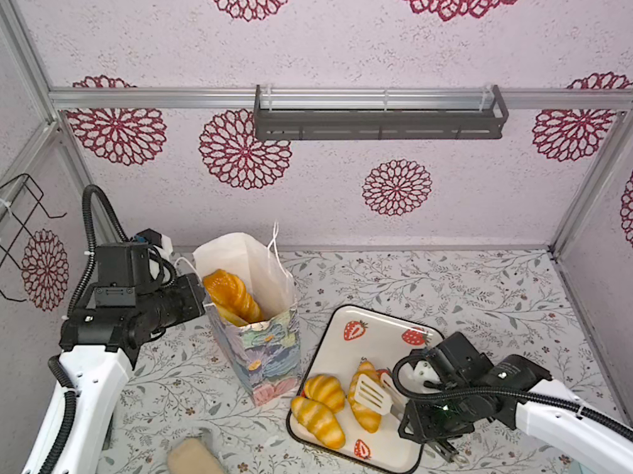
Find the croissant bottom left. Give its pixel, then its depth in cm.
(317, 416), 89.1 cm
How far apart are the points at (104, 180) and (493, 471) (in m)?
1.058
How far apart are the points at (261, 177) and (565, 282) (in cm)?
84.0
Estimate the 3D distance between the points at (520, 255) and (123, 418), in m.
1.038
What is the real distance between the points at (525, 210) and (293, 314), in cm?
74.0
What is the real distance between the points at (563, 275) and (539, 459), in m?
0.566
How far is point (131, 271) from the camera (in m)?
0.585
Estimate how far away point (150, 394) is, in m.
0.977
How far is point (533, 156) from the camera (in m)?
1.082
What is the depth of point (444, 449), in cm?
72.0
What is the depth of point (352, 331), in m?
1.073
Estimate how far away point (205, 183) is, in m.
1.125
